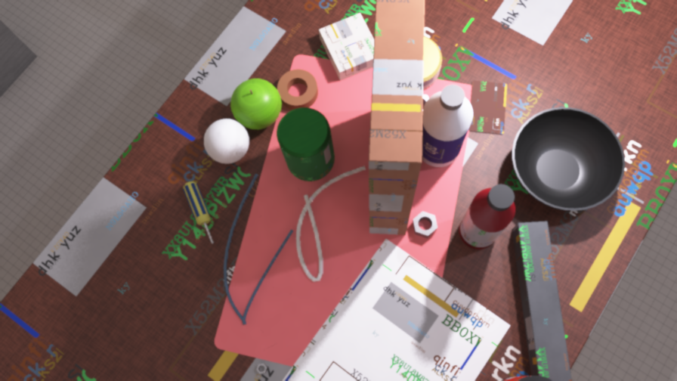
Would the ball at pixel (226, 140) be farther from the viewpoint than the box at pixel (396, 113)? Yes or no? yes
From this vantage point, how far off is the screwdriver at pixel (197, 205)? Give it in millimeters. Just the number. 907
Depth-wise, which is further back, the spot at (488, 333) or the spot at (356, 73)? spot at (356, 73)
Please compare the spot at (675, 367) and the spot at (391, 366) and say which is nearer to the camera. spot at (391, 366)
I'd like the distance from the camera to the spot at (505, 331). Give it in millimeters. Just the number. 849
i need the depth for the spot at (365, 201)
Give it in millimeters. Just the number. 916
